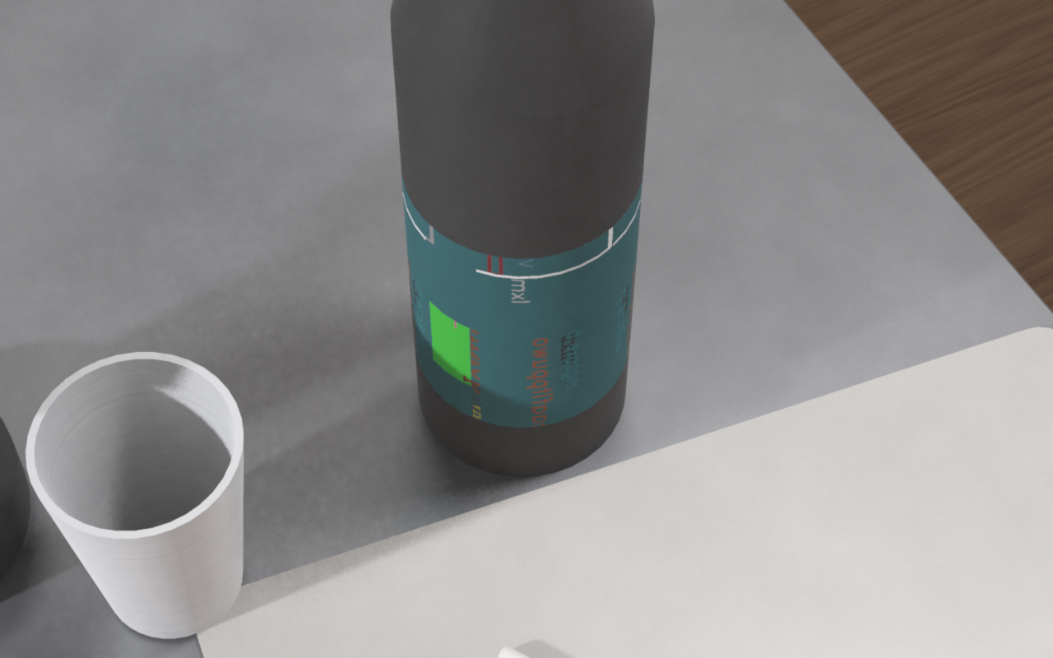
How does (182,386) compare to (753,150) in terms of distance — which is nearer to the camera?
(182,386)

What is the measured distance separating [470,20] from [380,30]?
346mm

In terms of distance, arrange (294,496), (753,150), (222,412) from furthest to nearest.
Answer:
(753,150), (294,496), (222,412)

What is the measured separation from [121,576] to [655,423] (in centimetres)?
23.8

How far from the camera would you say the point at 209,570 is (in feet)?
2.60

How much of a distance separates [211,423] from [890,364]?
0.969ft

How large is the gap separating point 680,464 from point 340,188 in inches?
8.12

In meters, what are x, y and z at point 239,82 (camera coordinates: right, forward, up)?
(-0.134, 0.993, 0.115)

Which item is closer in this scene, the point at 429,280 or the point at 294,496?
the point at 429,280

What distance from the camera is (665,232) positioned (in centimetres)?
94.5

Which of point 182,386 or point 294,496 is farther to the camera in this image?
point 294,496

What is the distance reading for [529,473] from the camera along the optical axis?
87.4 centimetres

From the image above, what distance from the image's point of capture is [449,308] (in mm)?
789

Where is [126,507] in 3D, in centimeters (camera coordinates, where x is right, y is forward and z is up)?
(-15.8, 84.0, -7.1)

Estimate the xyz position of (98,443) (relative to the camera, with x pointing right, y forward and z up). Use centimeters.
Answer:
(-16.2, 80.5, -4.3)

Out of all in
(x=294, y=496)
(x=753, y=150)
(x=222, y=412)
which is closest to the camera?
(x=222, y=412)

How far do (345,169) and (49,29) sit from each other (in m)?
0.17

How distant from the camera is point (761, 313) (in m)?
0.92

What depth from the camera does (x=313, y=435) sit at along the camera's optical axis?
2.910 feet

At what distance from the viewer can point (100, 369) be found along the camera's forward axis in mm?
779

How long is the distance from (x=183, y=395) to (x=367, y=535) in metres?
0.11

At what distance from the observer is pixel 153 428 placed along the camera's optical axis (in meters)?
0.81

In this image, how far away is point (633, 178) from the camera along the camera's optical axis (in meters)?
0.75
